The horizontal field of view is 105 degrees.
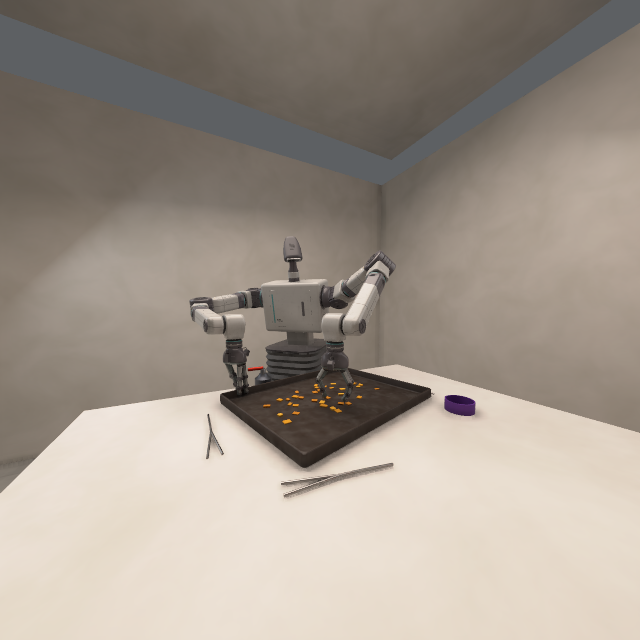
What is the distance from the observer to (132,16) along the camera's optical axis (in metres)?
1.626

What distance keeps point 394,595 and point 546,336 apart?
203.7cm

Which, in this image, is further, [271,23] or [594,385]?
[271,23]

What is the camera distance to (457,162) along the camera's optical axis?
7.250 ft

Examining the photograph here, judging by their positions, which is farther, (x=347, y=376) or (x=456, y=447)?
(x=347, y=376)

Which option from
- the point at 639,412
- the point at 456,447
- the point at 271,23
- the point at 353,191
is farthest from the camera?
the point at 353,191

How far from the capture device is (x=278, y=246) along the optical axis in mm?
2498

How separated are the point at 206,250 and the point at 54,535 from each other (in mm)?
2144

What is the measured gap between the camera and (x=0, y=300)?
64.25 inches

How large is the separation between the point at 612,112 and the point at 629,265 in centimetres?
88.6

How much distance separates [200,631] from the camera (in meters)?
0.260

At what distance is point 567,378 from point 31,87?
4.049 metres

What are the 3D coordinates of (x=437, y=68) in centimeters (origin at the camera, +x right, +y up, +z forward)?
(94.8, 202.8, 197.8)

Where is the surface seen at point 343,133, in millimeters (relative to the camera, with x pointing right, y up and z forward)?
(261, 2072, 2724)

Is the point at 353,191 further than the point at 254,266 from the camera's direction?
Yes

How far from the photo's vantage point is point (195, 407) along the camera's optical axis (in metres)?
0.834

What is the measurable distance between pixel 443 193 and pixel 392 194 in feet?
2.363

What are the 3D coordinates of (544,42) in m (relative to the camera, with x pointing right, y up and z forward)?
(1.631, 2.016, 1.782)

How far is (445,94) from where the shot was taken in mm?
2220

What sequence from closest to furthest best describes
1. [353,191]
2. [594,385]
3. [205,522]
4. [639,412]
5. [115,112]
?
[205,522] → [639,412] → [594,385] → [115,112] → [353,191]

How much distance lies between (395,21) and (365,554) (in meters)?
2.716

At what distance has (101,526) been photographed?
15.11 inches

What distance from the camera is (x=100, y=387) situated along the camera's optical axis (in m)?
1.896
